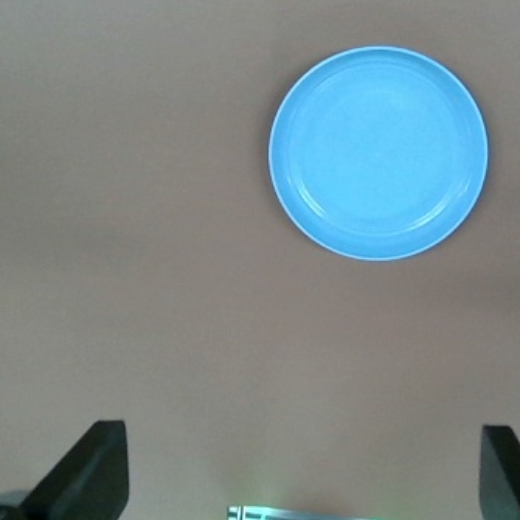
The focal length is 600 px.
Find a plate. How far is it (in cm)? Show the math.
Location: (379, 138)
Edge pixels: (269, 153), (486, 153)
Size in the image = 486 - 269 = 217 px
Actual size: about 19.9 cm
Depth = focal length * actual size / size in the image = 600 * 19.9 / 217 = 55.0 cm
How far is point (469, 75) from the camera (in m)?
0.545
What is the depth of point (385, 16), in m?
0.533
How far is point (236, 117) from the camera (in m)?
0.564
